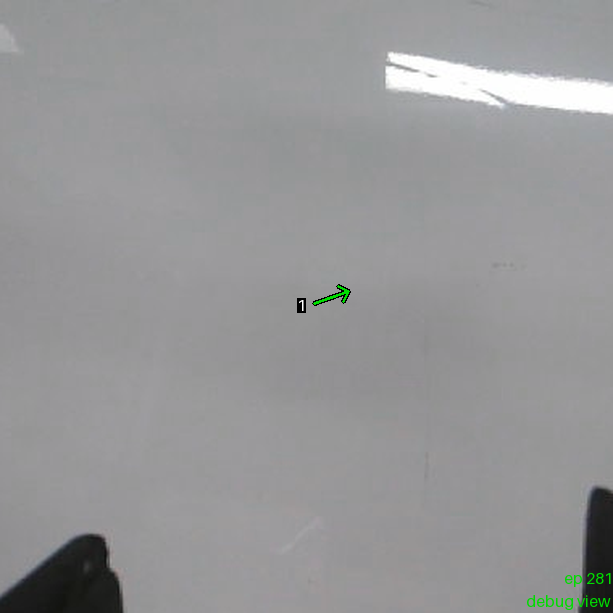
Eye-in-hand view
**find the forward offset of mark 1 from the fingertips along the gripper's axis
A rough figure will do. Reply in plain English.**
It's 23 cm.

